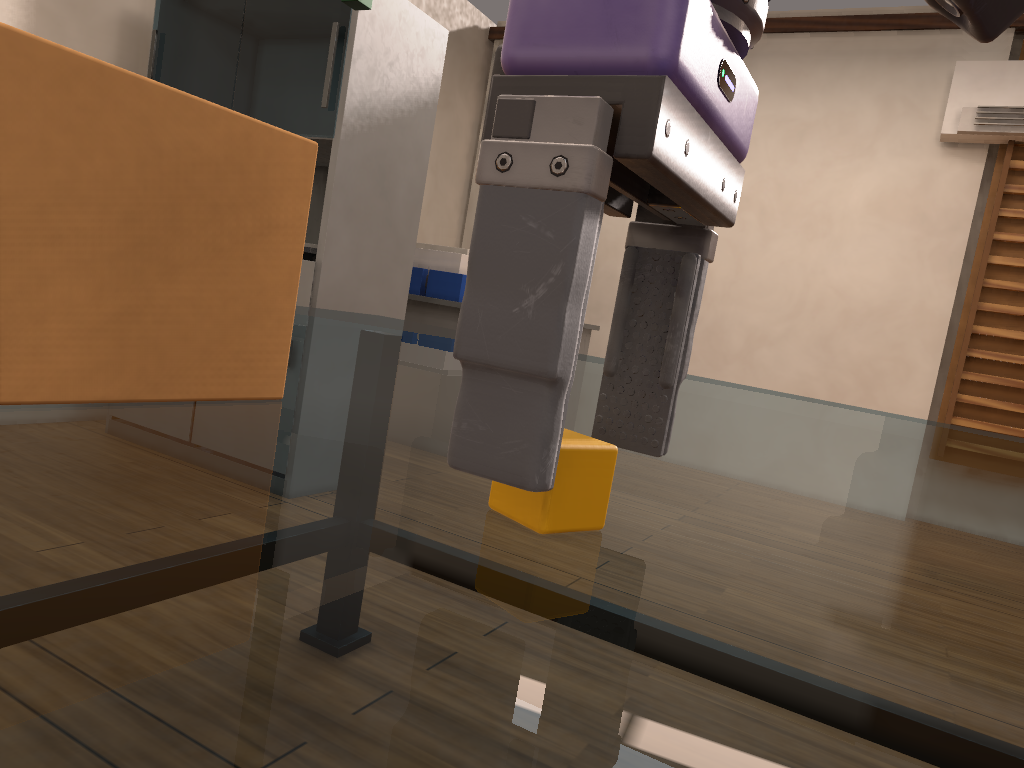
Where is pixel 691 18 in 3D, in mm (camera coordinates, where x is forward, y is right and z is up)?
(183, 44, 89)

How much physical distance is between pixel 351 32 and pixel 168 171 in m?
2.69

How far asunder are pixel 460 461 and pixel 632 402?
10.3 centimetres

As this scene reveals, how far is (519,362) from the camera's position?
0.18 meters

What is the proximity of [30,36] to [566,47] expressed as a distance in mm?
192

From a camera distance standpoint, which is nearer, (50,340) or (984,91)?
(50,340)

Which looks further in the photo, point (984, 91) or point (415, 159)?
point (984, 91)

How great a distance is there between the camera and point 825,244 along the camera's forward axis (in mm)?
4665

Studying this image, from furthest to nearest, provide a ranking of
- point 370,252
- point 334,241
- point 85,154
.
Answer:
1. point 370,252
2. point 334,241
3. point 85,154

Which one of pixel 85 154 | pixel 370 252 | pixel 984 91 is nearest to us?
pixel 85 154

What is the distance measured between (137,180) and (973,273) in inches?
192.74

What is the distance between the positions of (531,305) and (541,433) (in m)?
0.03

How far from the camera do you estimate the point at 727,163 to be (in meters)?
0.24

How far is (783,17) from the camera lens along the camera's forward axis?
187.15 inches

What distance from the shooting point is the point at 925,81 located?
14.445 feet

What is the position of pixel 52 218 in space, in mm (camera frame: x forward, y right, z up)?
(272, -167, 60)

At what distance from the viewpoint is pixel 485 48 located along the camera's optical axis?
18.922 ft

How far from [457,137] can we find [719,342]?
248.9cm

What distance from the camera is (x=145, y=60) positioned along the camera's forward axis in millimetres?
3448

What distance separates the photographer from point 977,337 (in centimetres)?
428.0

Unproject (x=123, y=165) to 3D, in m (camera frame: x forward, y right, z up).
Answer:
(0.291, -0.150, 0.085)

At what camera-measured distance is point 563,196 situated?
0.18 m

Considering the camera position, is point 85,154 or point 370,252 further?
point 370,252
